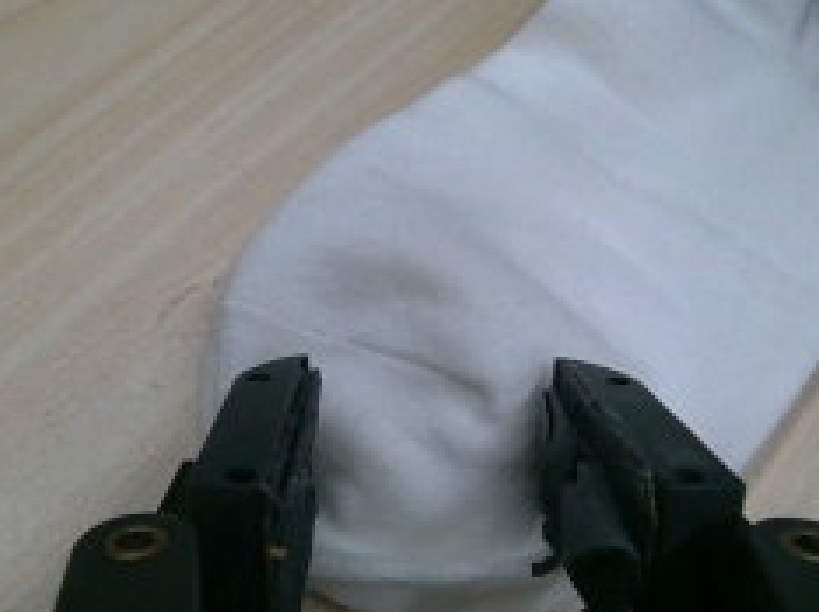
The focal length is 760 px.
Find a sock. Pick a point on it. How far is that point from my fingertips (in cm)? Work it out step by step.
Where the fingertips would meet: at (432, 435), depth ≈ 11.4 cm
Sock: at (638, 201), depth ≈ 13.1 cm
Forward = object depth − fingertip depth = 13.1 − 11.4 = 1.7 cm
Right of the fingertips ≈ 3.7 cm
Down from the fingertips ≈ -3.9 cm
Distance = √(forward² + right² + down²) = √(1.7² + 3.7² + (-3.9)²) = 5.6 cm
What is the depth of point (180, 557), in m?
0.065
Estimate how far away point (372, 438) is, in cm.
9.6
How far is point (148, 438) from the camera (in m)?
0.116
